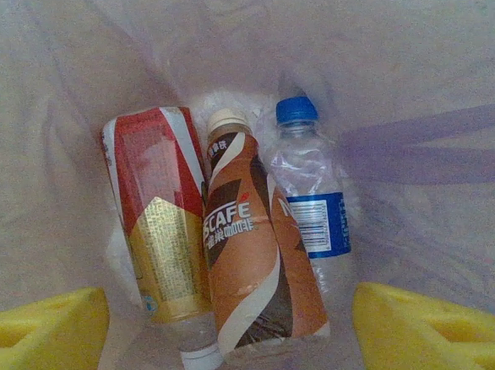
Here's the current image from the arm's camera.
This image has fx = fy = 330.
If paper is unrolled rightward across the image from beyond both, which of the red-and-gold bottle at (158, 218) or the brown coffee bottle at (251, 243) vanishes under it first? the red-and-gold bottle
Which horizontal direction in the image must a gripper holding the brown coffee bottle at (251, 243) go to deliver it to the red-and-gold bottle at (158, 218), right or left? left
